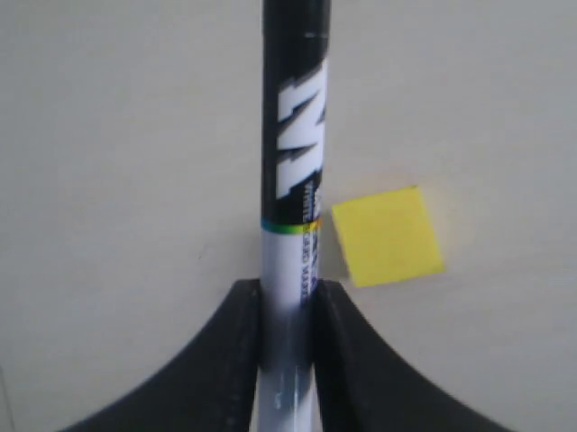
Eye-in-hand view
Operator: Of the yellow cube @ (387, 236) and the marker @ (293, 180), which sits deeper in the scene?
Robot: yellow cube
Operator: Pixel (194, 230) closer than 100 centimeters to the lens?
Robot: yes
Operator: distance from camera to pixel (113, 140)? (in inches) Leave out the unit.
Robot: 16.9
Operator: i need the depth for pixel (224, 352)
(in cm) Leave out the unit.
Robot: 8.0
